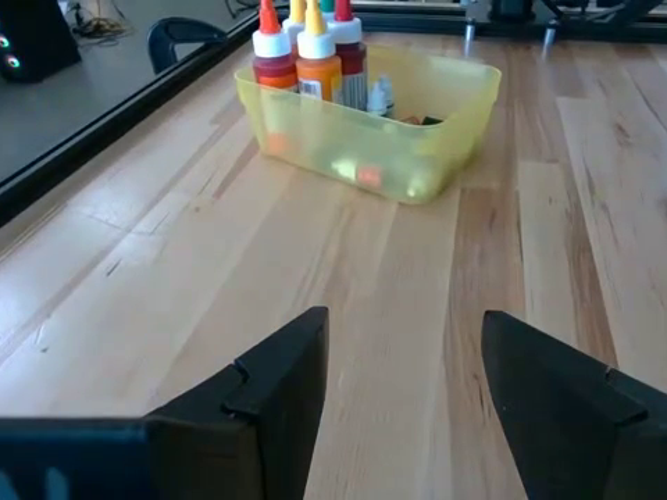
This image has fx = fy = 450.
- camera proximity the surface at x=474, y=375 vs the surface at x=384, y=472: surface at x=384, y=472
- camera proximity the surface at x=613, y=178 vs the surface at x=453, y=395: surface at x=453, y=395
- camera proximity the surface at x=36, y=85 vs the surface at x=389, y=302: surface at x=389, y=302
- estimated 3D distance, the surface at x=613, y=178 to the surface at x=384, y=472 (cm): 29.4
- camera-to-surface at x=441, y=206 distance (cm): 32.9
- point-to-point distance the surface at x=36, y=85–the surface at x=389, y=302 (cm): 352.7
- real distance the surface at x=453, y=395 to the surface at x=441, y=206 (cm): 15.7
